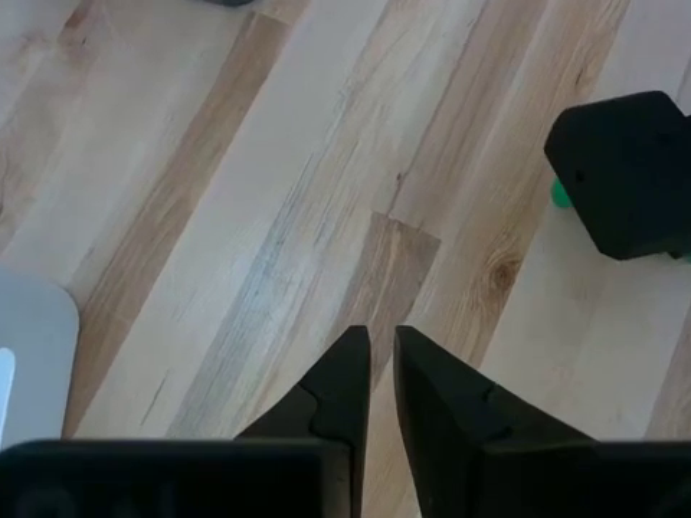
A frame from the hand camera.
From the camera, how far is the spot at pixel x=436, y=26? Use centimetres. Around 27.9 centimetres.
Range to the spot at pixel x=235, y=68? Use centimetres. 27.6 centimetres.
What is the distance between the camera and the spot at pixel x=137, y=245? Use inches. Around 10.1 inches.
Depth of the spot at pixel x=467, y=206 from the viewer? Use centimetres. That's 25.7 centimetres.
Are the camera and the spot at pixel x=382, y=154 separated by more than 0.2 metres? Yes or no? yes
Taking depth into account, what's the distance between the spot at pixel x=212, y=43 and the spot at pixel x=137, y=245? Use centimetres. About 12.9 centimetres apart.
